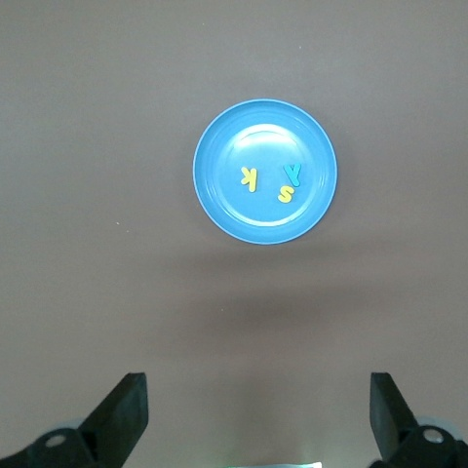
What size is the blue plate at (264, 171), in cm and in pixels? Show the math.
Actual size: about 19.7 cm
Edge pixels: (265, 99), (265, 244)
Size in the image = 244 - 99 = 145 px
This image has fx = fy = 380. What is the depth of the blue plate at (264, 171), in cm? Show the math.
Depth = focal length * actual size / size in the image = 380 * 19.7 / 145 = 51.6 cm
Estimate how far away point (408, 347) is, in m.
0.60
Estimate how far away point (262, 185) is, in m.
0.54
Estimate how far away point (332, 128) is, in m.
0.53
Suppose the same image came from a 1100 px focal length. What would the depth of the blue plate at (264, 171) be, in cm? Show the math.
Depth = focal length * actual size / size in the image = 1100 * 19.7 / 145 = 149.4 cm
